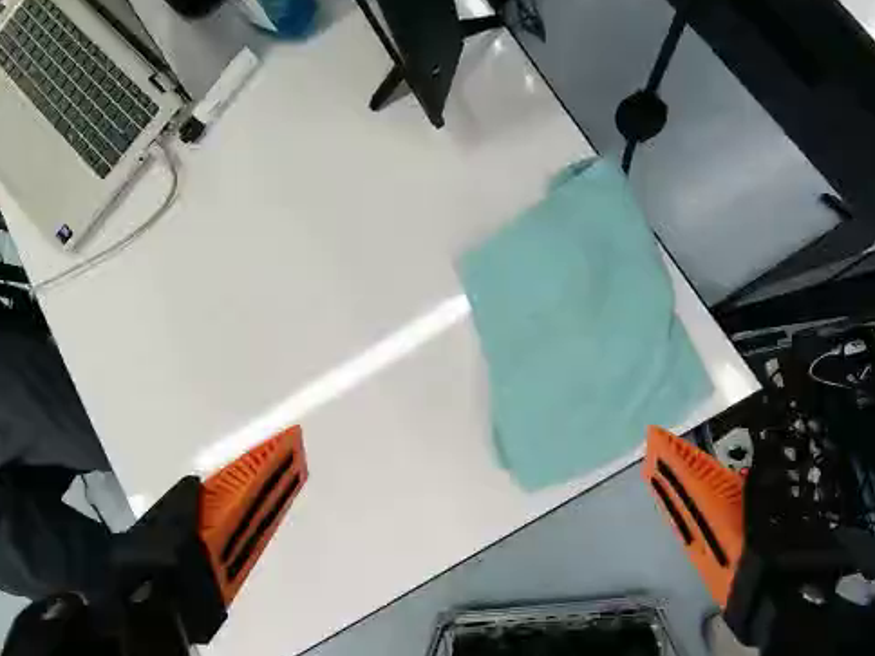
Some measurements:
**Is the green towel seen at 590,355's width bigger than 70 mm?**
yes

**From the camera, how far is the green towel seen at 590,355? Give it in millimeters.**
about 358 mm

